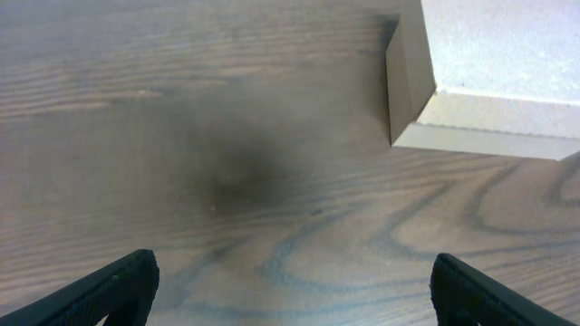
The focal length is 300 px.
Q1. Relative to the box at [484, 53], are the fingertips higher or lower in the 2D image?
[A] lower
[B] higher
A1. [A] lower

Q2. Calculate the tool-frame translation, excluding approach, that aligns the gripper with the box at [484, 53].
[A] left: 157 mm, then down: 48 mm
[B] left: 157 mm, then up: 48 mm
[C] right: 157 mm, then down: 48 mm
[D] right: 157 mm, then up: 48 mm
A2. [D] right: 157 mm, then up: 48 mm

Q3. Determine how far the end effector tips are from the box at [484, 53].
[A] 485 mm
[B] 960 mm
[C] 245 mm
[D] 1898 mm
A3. [C] 245 mm

